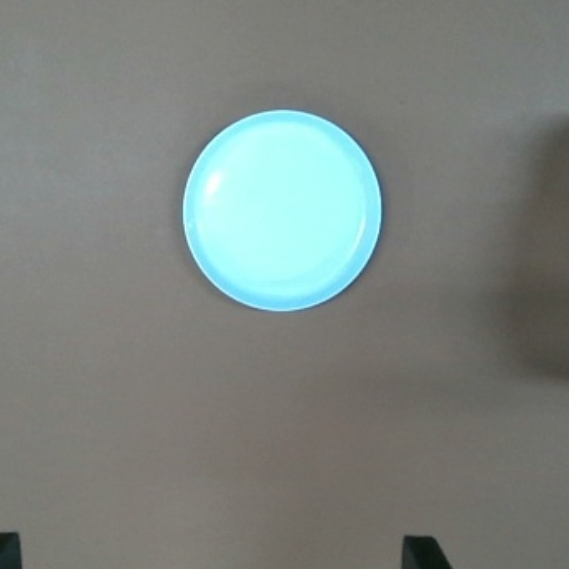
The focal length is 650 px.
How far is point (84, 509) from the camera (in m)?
0.68
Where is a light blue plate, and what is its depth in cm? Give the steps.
Pixel: (283, 210)
Edges: (282, 110), (282, 310)
Apparent size = 310 - 110 = 200 px
True size ≈ 18.6 cm
Distance from the camera = focal length · true size / apparent size = 650 · 18.6 / 200 = 60.5 cm
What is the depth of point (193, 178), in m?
0.60
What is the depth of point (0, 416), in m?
0.67
